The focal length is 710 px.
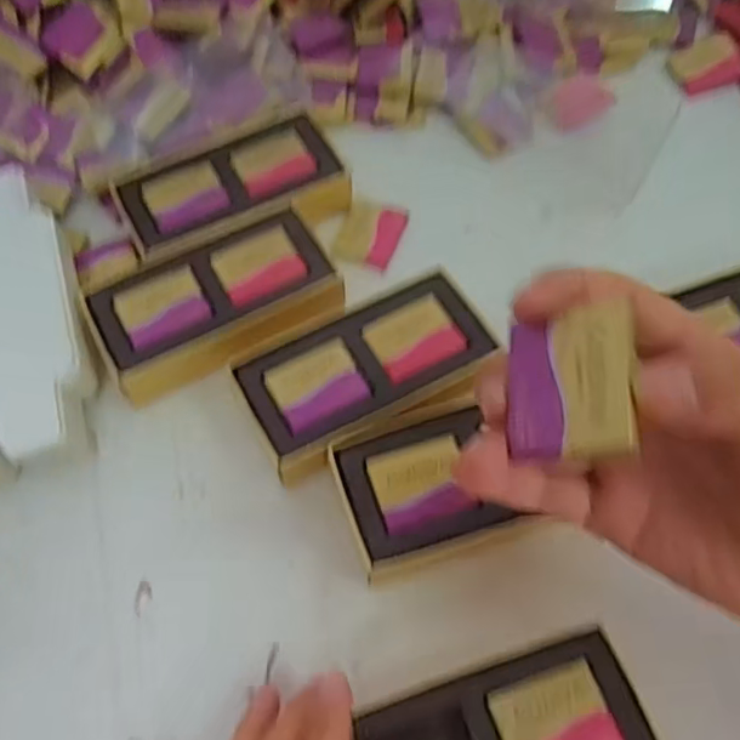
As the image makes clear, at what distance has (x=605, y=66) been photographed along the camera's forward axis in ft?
1.444

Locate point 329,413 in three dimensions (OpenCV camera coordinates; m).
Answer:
(-0.018, 0.019, 0.308)

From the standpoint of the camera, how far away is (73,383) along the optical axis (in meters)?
0.316

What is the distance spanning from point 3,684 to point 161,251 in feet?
0.655

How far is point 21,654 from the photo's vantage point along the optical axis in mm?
288

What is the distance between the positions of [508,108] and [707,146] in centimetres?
11.7

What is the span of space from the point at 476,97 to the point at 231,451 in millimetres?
260

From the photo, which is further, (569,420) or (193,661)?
(193,661)

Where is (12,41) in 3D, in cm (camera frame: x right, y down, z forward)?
(-21.1, -19.4, 42.1)

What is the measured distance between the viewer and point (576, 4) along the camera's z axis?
45.8cm

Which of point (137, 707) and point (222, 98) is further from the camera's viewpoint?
point (222, 98)

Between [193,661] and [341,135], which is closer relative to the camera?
[193,661]

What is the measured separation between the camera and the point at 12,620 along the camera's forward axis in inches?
11.55

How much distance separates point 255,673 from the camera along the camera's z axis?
0.286 metres

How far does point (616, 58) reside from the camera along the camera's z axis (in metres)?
0.443

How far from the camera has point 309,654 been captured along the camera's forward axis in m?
0.288

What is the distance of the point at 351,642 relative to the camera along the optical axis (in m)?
0.289

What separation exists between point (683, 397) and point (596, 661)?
13.6 cm

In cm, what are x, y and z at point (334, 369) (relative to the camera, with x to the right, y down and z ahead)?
(-1.6, 0.0, 31.9)

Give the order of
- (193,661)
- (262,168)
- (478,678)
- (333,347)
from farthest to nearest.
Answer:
1. (262,168)
2. (333,347)
3. (193,661)
4. (478,678)

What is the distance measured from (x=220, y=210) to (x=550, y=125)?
0.203m

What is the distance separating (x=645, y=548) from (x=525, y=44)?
34.5cm

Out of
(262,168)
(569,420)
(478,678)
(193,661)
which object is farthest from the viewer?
(262,168)
